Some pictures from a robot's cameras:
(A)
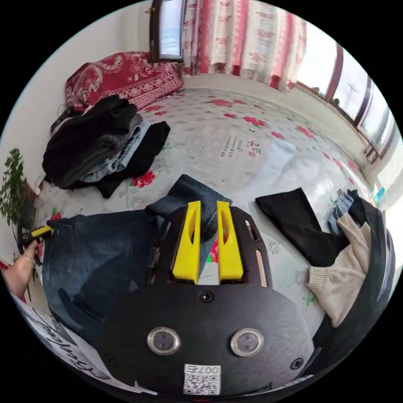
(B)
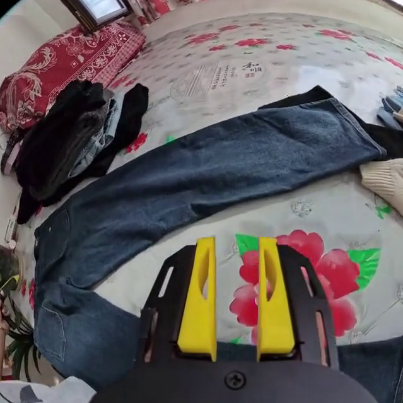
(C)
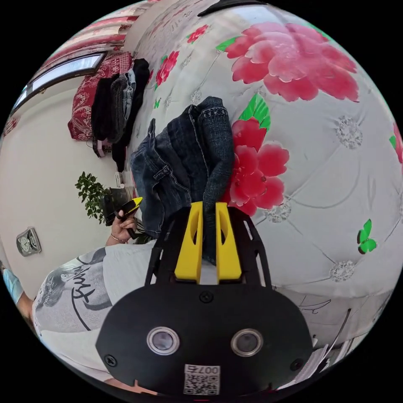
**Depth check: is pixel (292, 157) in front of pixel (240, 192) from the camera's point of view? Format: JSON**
{"estimate": true}

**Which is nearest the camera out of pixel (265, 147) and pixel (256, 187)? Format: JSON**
{"estimate": "pixel (265, 147)"}

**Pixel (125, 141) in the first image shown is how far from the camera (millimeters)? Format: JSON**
{"estimate_mm": 434}

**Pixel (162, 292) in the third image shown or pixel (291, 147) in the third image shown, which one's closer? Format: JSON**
{"estimate": "pixel (162, 292) in the third image shown"}

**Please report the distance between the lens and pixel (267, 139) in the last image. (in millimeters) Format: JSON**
{"estimate_mm": 157}

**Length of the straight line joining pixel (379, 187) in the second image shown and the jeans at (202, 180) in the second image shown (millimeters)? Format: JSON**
{"estimate_mm": 482}

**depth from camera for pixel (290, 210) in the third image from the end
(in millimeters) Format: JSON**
{"estimate_mm": 432}

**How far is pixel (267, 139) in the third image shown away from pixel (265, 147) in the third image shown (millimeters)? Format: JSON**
{"estimate_mm": 15}

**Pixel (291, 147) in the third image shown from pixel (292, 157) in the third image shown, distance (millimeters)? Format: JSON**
{"estimate_mm": 16}

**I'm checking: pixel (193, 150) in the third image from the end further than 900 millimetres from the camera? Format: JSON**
{"estimate": false}

